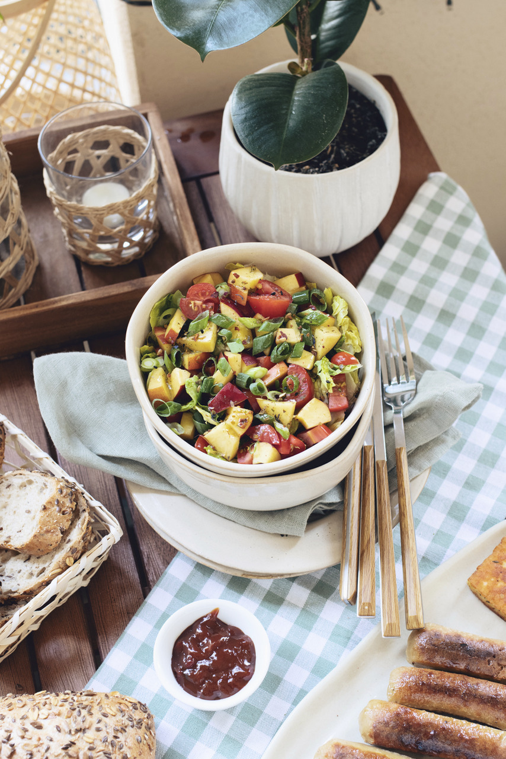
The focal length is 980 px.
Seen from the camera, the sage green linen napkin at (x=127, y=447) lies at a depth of 25.9 in.
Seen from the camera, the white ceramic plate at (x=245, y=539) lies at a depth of 24.9 in.
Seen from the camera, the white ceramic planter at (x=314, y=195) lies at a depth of 27.0 in.
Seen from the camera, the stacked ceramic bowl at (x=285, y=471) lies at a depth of 23.7 in.
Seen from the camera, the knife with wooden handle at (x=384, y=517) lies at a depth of 24.9 in.
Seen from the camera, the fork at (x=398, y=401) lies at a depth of 26.8 in.
